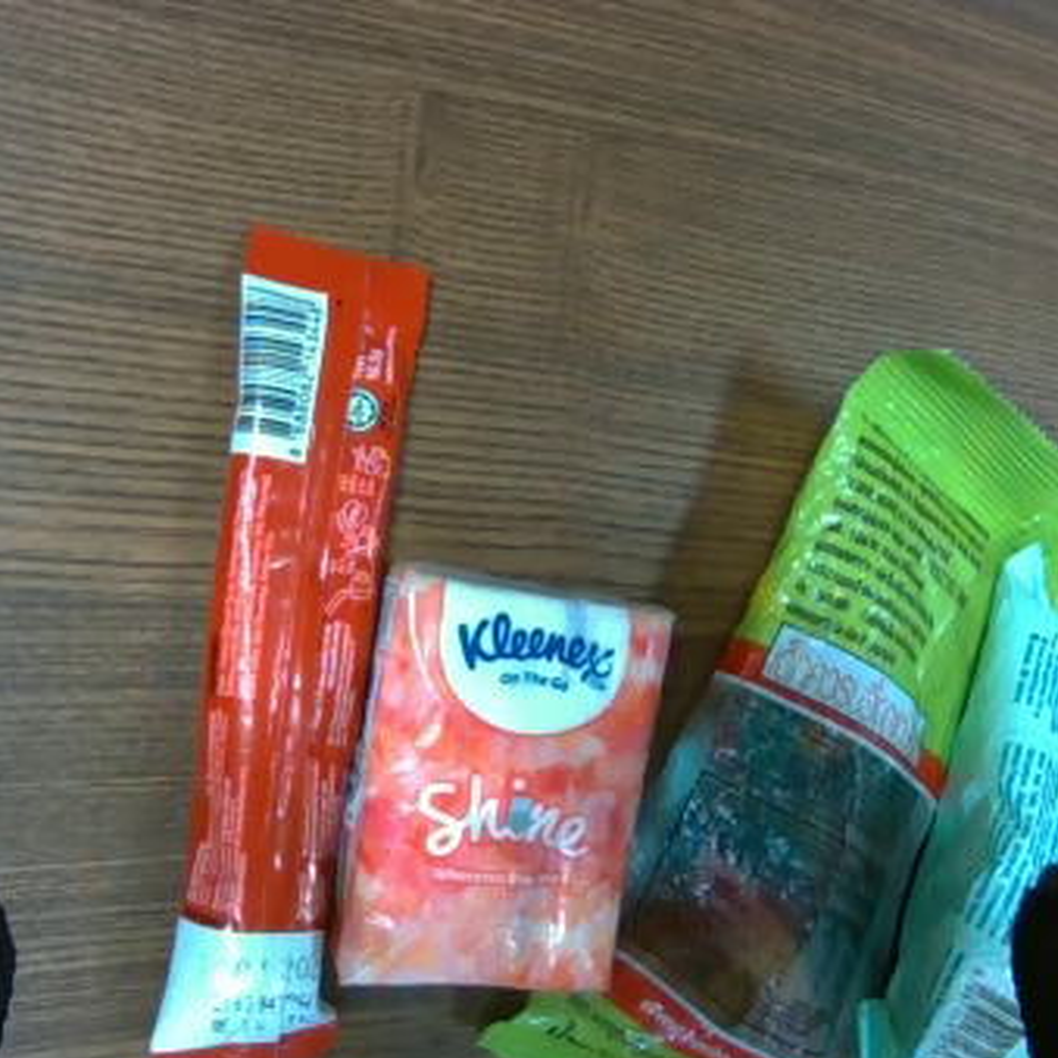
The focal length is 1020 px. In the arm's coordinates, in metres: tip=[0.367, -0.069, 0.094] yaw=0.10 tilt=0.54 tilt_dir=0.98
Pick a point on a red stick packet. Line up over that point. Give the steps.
Red stick packet: pixel (298, 625)
Going straight down, the gripper lands at: (326, 724)
Offset right in the image ~ -0.005 m
Offset up in the image ~ 0.018 m
Image right, in the arm's axes = (cos(yaw), sin(yaw)) = (cos(0.10), sin(0.10)) = (0.995, 0.100)
Image up, in the arm's axes = (-sin(yaw), cos(yaw)) = (-0.100, 0.995)
Move = offset right * image right + offset up * image up = -0.005 * (0.995, 0.100) + 0.018 * (-0.100, 0.995) = (-0.007, 0.017) m
Target = tip + move = (0.367, -0.069) + (-0.007, 0.017) = (0.360, -0.052) m
Distance to move = sqrt((-0.007)**2 + 0.017**2) = 0.018 m
Lined up already (within 0.02 m)? 0.018 < 0.02, so yes
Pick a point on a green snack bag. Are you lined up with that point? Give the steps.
Green snack bag: pixel (859, 750)
Going straight down, the gripper lands at: (326, 724)
Offset right in the image ~ 0.108 m
Offset up in the image ~ -0.010 m
Image right, in the arm's axes = (cos(yaw), sin(yaw)) = (cos(0.10), sin(0.10)) = (0.995, 0.100)
Image up, in the arm's axes = (-sin(yaw), cos(yaw)) = (-0.100, 0.995)
Move = offset right * image right + offset up * image up = 0.108 * (0.995, 0.100) + (-0.010) * (-0.100, 0.995) = (0.108, 0.001) m
Target = tip + move = (0.367, -0.069) + (0.108, 0.001) = (0.475, -0.068) m
Distance to move = sqrt(0.108**2 + 0.001**2) = 0.108 m
Lined up (within 0.02 m)? 0.108 >= 0.02, so no
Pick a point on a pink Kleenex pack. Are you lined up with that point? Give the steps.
Pink Kleenex pack: pixel (500, 778)
Going straight down, the gripper lands at: (326, 724)
Offset right in the image ~ 0.028 m
Offset up in the image ~ -0.009 m
Image right, in the arm's axes = (cos(yaw), sin(yaw)) = (cos(0.10), sin(0.10)) = (0.995, 0.100)
Image up, in the arm's axes = (-sin(yaw), cos(yaw)) = (-0.100, 0.995)
Move = offset right * image right + offset up * image up = 0.028 * (0.995, 0.100) + (-0.009) * (-0.100, 0.995) = (0.029, -0.006) m
Target = tip + move = (0.367, -0.069) + (0.029, -0.006) = (0.396, -0.075) m
Distance to move = sqrt(0.029**2 + (-0.006)**2) = 0.030 m
Lined up (within 0.02 m)? 0.030 >= 0.02, so no
